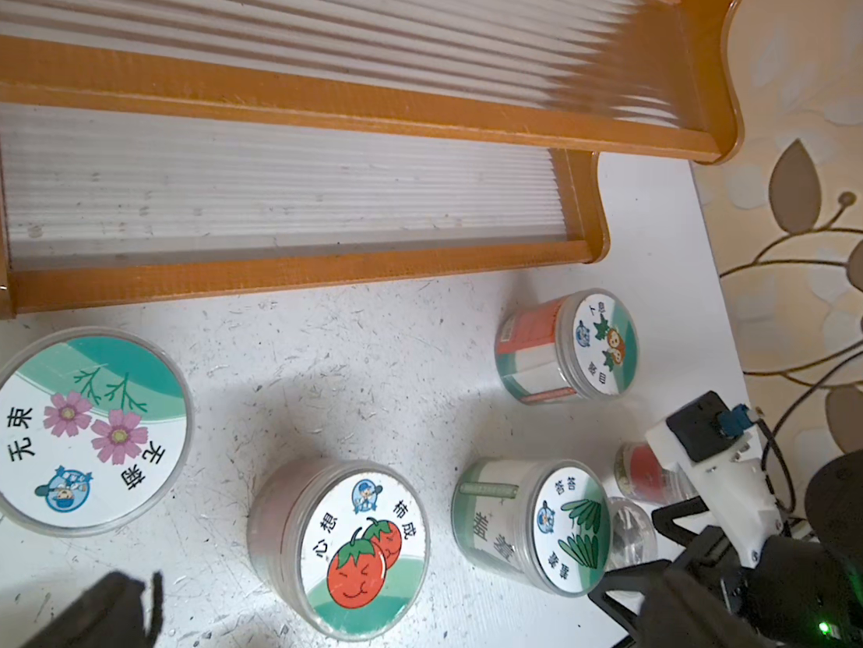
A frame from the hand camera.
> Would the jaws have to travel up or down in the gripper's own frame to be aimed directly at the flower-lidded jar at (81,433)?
Down
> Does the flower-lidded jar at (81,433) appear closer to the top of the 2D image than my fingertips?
Yes
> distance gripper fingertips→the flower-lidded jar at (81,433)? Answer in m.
Around 0.186 m
